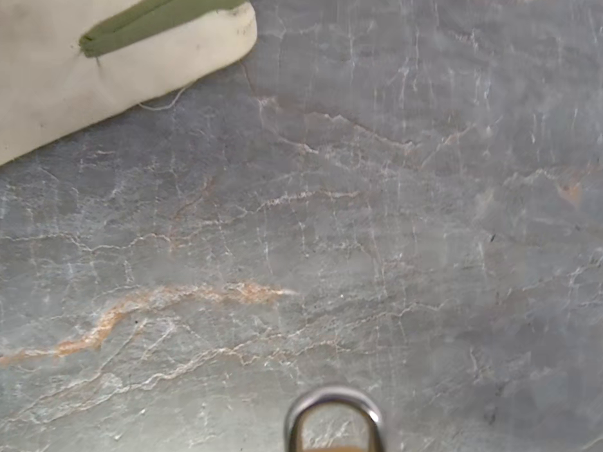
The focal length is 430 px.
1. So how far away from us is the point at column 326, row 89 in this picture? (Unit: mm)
approx. 265 mm
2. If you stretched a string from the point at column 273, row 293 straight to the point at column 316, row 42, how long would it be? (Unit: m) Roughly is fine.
approx. 0.14 m
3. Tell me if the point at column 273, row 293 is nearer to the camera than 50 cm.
yes
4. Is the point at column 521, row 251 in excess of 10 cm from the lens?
yes
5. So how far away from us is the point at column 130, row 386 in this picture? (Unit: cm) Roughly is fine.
approx. 22 cm
